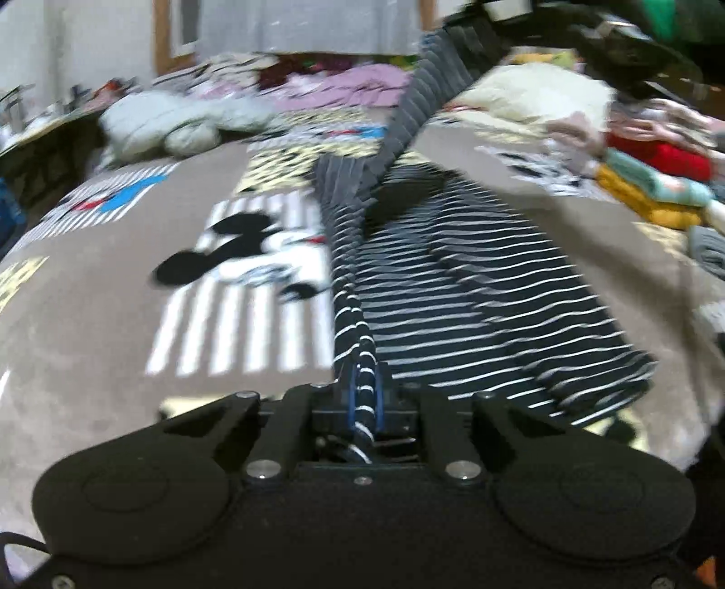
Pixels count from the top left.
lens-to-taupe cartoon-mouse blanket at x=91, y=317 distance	22 cm
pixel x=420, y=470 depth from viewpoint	6 cm
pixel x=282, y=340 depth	21 cm
